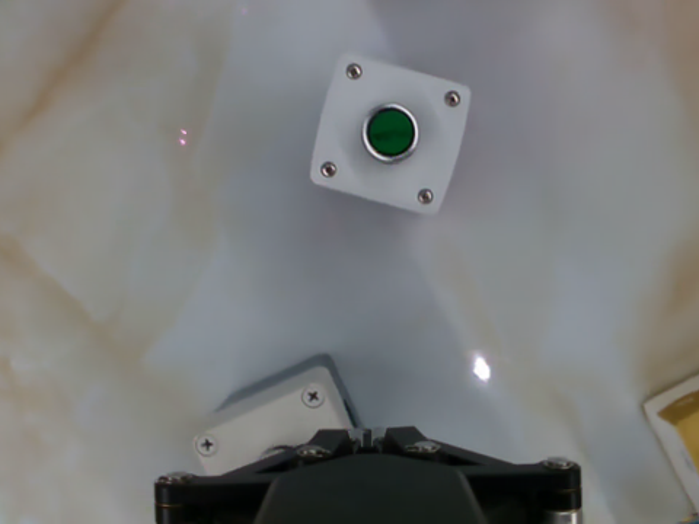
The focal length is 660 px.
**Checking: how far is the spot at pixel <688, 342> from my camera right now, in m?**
The camera is 0.418 meters from the spot at pixel <688, 342>.

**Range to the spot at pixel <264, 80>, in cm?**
Somewhere near 41.7 centimeters.

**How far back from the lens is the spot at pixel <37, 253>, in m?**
0.427 meters or so.

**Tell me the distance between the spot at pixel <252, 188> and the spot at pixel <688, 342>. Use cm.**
~29.7 centimeters

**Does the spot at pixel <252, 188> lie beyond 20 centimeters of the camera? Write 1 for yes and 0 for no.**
1

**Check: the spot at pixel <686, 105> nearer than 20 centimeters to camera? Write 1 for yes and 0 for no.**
0

